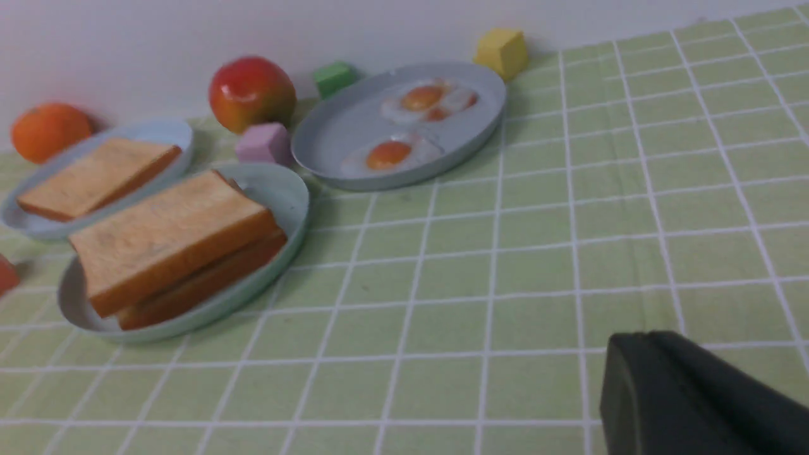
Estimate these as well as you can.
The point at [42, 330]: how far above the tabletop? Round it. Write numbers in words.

zero inches

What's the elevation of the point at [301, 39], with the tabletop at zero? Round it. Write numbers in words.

two inches

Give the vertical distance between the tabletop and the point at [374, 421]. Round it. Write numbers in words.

zero inches

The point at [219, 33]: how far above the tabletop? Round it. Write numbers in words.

three inches

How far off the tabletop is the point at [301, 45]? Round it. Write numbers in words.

two inches

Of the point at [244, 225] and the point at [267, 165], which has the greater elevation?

the point at [244, 225]

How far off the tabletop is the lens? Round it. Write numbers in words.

ten inches

